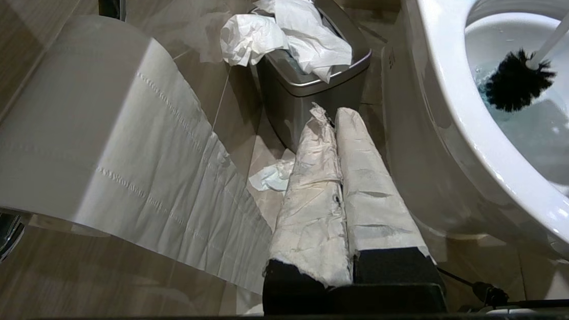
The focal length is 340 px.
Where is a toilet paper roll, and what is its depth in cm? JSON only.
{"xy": [75, 120], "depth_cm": 14.9}
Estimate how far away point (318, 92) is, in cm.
57.6
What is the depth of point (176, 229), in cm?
23.2
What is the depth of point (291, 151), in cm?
81.8
